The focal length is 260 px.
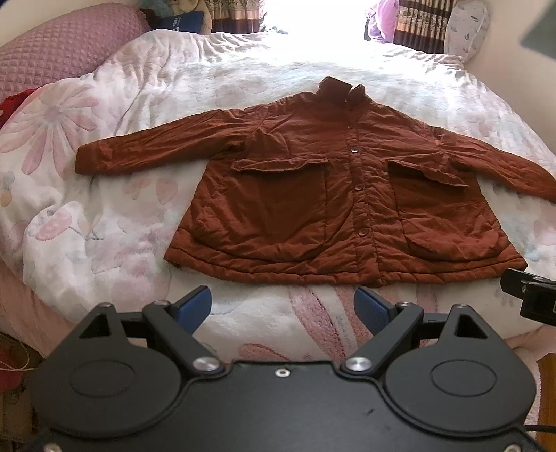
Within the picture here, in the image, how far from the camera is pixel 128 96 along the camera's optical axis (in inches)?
28.85

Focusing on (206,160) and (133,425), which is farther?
(206,160)

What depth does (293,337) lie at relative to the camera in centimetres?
30.6

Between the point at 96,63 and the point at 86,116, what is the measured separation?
699mm

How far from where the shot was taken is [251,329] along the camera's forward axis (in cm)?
31.3

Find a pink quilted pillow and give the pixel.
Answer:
[59, 45]

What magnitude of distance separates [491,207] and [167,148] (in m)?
0.764

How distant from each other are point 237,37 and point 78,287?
1575mm

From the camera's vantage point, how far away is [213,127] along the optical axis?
0.576 m

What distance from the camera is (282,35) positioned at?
1.302 metres

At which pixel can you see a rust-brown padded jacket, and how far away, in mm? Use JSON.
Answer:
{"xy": [313, 195], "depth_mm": 467}

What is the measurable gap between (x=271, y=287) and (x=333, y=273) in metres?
0.089

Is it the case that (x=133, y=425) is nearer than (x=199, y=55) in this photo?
Yes

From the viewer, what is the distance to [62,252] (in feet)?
1.101

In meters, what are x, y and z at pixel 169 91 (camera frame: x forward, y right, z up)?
(0.780, -0.409, 0.489)

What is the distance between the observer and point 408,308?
0.091 meters

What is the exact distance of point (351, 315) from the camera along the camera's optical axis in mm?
318

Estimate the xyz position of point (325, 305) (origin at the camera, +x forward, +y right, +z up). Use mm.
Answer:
(329, 57, -103)

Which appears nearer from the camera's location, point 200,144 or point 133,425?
point 133,425
